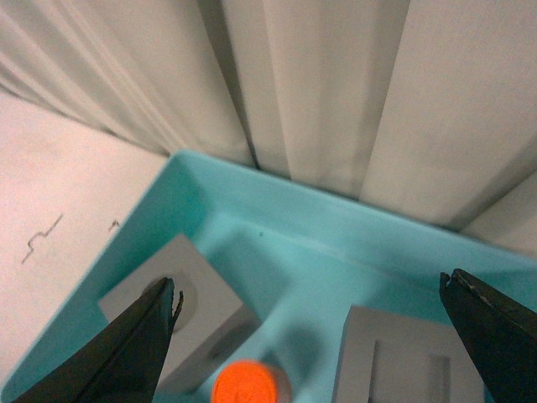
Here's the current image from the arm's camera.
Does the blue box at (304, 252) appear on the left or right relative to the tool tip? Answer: right
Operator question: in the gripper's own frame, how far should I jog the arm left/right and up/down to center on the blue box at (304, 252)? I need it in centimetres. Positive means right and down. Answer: (2.9, 15.0)
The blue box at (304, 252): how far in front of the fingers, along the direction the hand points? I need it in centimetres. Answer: 20.5
